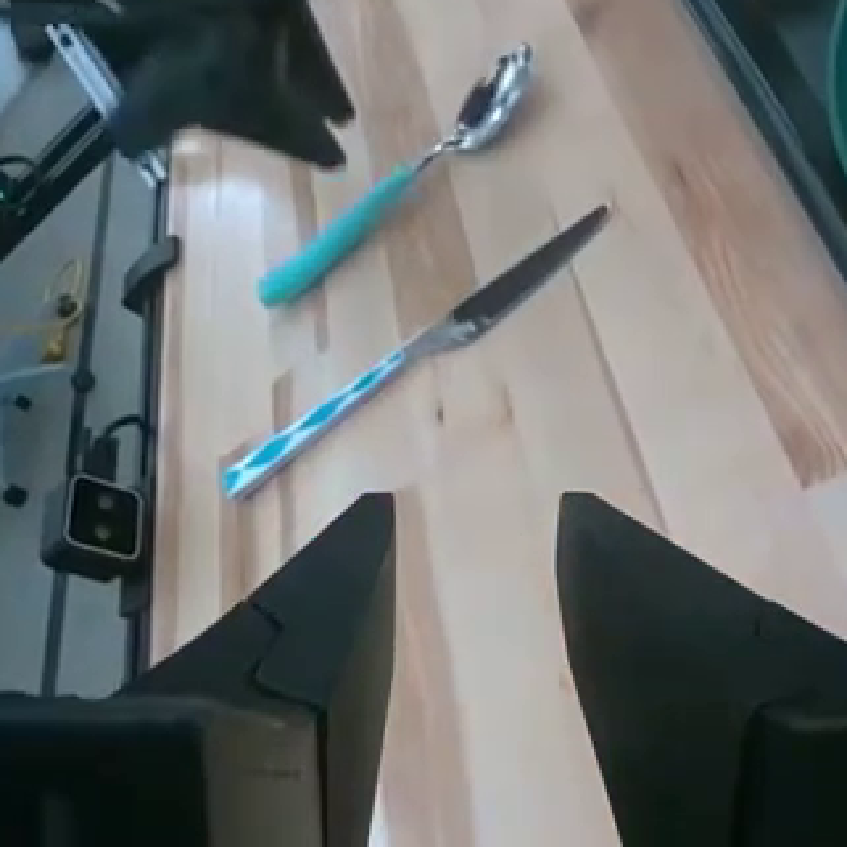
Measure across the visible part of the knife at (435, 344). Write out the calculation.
Actual span: about 22.2 cm
Endpoints: (227, 494), (600, 226)
Apparent span = sqrt((600 - 227)^2 + (494 - 226)^2) = 459 px
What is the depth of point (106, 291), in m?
2.66
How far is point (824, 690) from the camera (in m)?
0.06
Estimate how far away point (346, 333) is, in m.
0.44
